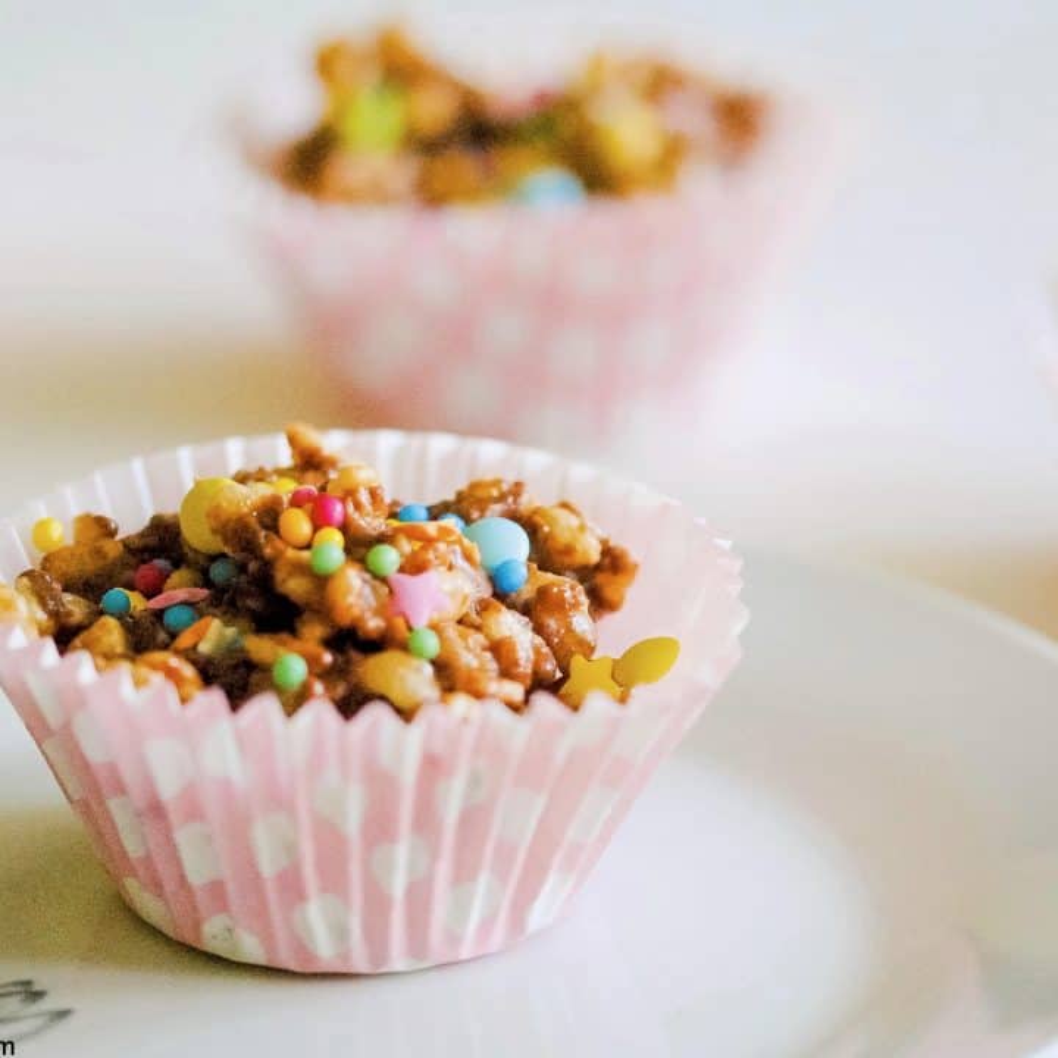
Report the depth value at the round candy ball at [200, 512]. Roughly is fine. 24 cm
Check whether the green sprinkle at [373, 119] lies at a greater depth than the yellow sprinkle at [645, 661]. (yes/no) yes
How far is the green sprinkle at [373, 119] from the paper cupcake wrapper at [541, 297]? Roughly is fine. 4 cm
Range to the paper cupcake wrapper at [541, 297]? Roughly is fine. 30 cm
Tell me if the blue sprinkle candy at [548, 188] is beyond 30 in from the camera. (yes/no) no
